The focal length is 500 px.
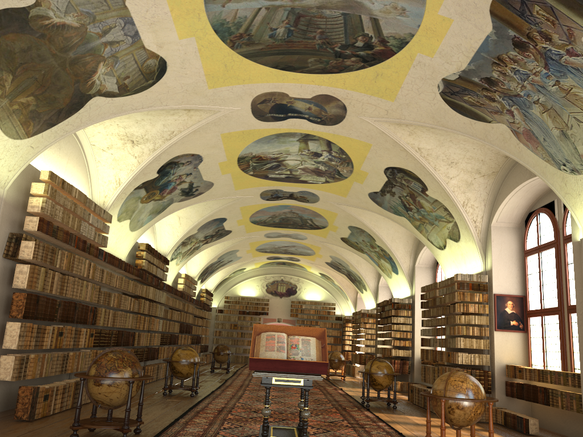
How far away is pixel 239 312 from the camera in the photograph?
38.0 metres

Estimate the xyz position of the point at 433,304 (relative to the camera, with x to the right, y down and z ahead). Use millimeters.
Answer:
(4462, 2374, 15855)

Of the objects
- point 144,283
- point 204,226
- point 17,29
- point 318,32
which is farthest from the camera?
point 204,226

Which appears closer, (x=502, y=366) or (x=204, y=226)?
(x=502, y=366)

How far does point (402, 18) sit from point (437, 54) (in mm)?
1077

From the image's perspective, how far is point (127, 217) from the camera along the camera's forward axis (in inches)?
616

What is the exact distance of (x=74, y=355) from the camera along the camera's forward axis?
11.9m

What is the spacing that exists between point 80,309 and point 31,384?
1.90 m

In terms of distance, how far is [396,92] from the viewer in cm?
1112

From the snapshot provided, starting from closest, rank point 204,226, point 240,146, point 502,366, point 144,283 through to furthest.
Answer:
1. point 502,366
2. point 240,146
3. point 144,283
4. point 204,226

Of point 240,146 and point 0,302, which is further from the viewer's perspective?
point 240,146

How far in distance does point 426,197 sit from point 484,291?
3.28m

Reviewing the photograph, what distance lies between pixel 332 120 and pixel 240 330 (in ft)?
91.3

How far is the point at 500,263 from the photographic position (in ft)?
45.9

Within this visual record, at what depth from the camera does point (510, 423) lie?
12.0 metres

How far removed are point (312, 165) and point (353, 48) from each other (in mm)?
6997

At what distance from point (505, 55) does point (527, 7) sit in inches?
45.1

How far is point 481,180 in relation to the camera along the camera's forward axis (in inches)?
540

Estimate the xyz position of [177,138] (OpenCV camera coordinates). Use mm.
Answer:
(-3020, -2383, 13355)

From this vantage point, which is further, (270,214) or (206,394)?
(270,214)

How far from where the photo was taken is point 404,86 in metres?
10.8

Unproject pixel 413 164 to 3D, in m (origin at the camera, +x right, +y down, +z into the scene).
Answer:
(3.38, -1.79, 14.02)

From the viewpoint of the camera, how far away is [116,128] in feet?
42.1
